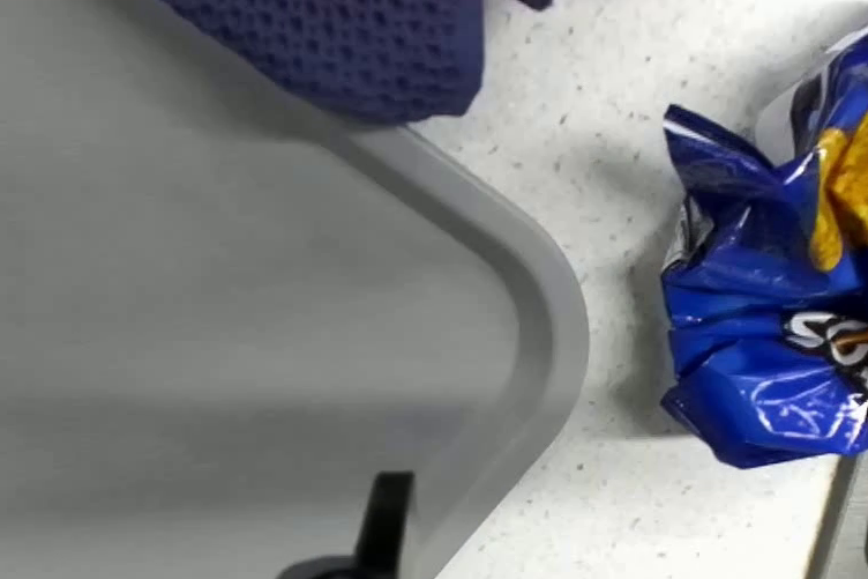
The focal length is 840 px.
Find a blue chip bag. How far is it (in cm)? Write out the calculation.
Location: (822, 277)
Edges: (836, 47), (836, 454)
Size in the image = 454 − 47 = 407 px
Actual size ≈ 11.2 cm
Distance from the camera = focal length × actual size / size in the image = 840 × 11.2 / 407 = 23.1 cm
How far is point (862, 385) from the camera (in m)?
0.247
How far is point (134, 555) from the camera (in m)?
0.300
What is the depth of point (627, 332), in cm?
28.6
